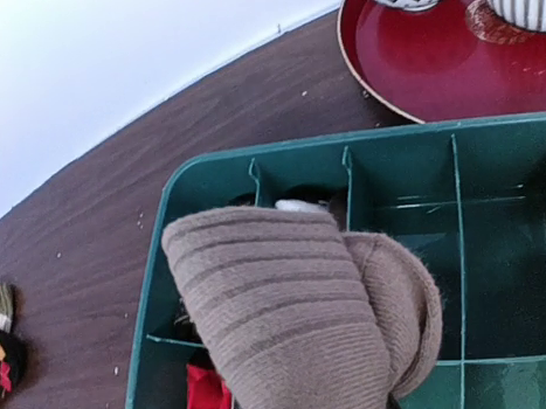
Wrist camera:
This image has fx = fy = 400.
Do you think the point at (126, 73) or the point at (82, 380) is closer to the camera?
Answer:
the point at (82, 380)
Do you think the point at (149, 355) or the point at (360, 356) is closer to the camera?
Answer:
the point at (360, 356)
Do you think the point at (400, 41) or the point at (305, 274) is closer to the camera?
Answer:
the point at (305, 274)
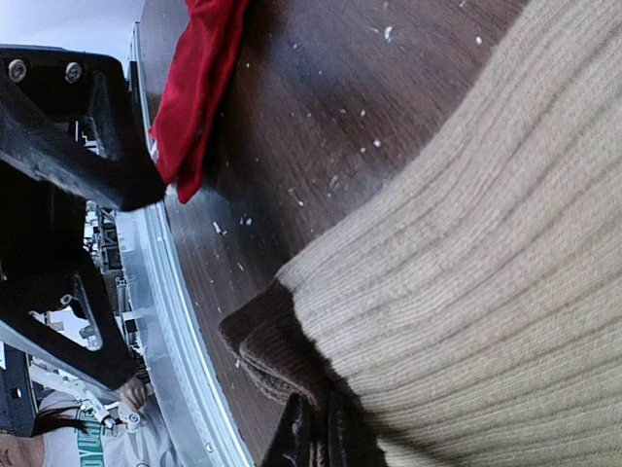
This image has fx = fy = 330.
Do you think the point at (411, 391) or the point at (269, 210) is closer to the camera?
Answer:
the point at (411, 391)
Do you think the point at (29, 197) or the point at (404, 143) is closer to the camera?
Answer:
the point at (404, 143)
Do you think the point at (387, 199) or the point at (567, 286) is closer to the camera?
Answer:
the point at (567, 286)
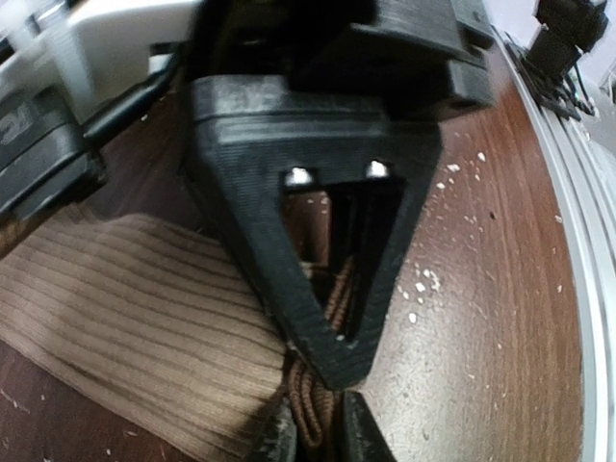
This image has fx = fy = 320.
Do you think the point at (445, 262) or the point at (412, 404) is closer to the camera?
Answer:
the point at (412, 404)
Do you think the point at (159, 230) or the point at (251, 340) is closer to the camera?
Answer:
the point at (251, 340)
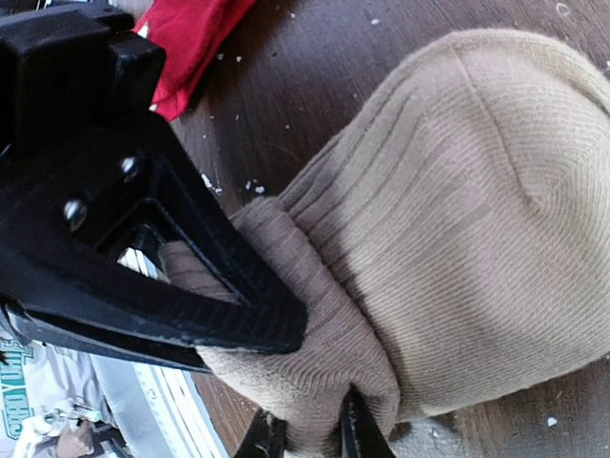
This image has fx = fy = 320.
Do you think the point at (305, 222) or the point at (411, 50) is closer to the camera?
Answer:
the point at (411, 50)
